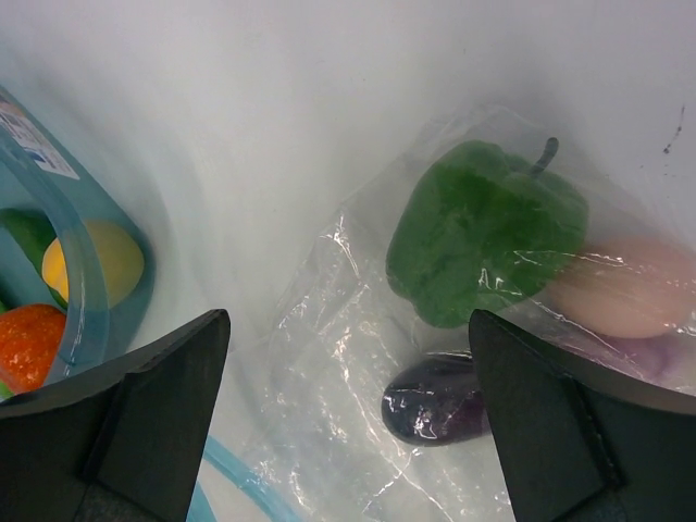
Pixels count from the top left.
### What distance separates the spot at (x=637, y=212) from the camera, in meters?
Roughly 0.213 meters.

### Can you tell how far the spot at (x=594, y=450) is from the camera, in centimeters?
Roughly 7.4 centimeters.

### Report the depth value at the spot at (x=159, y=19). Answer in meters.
Roughly 0.316 meters.

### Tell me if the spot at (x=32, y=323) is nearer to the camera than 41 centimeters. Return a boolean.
True

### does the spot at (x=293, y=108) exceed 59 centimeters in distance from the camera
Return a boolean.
False

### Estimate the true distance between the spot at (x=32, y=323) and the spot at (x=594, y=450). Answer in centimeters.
Roughly 35.9 centimeters.

